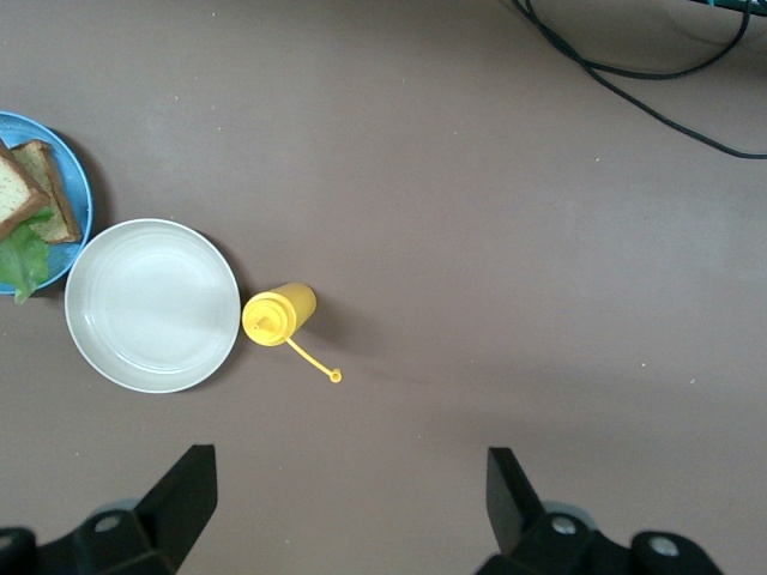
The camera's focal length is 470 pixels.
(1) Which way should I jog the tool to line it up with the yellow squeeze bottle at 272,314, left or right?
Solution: left
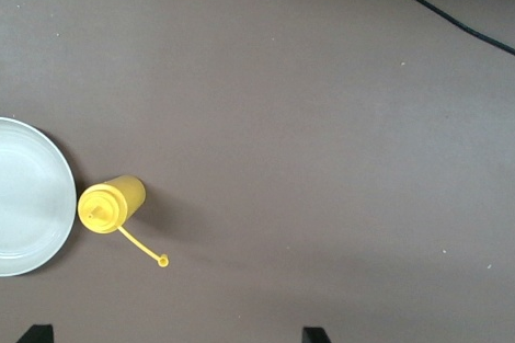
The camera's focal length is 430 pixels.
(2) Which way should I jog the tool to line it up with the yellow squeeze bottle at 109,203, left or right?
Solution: left
